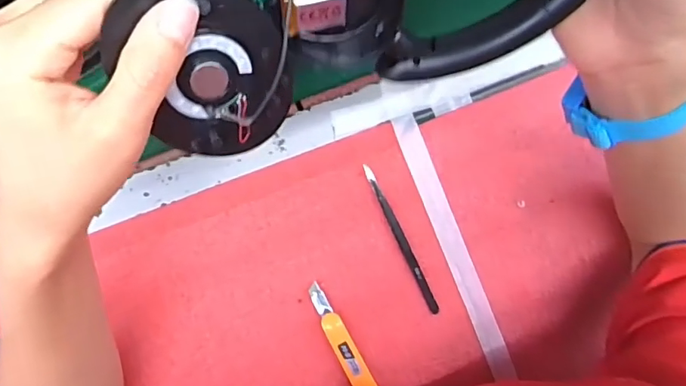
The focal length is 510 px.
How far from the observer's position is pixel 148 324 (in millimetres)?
403

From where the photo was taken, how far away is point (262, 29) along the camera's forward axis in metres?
0.22

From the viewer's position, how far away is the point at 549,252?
1.393ft

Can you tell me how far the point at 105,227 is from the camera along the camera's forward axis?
1.312ft

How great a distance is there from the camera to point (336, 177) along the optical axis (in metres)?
0.41

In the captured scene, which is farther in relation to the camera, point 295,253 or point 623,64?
point 295,253

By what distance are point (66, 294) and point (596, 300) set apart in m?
0.41

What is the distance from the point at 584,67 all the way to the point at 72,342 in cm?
29.7

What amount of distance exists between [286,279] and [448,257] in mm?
135

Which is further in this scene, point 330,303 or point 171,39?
point 330,303

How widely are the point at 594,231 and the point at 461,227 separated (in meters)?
0.12

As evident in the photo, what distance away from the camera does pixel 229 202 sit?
0.41 meters

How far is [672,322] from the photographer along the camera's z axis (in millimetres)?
298

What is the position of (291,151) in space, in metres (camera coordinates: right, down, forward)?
(-0.042, -0.034, 0.419)

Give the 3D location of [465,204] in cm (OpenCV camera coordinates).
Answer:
(10.3, 1.0, 42.0)

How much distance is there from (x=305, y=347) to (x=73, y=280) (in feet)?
0.66

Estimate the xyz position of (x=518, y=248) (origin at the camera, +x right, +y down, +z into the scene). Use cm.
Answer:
(15.0, 4.7, 42.5)

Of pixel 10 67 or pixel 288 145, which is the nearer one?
pixel 10 67

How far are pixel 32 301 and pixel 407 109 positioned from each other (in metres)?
0.30

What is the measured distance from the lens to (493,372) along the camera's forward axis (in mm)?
419

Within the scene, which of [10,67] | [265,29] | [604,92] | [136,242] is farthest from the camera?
[136,242]

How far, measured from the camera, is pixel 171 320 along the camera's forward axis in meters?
0.40

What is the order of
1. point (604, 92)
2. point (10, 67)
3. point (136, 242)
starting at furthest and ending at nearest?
point (136, 242)
point (604, 92)
point (10, 67)
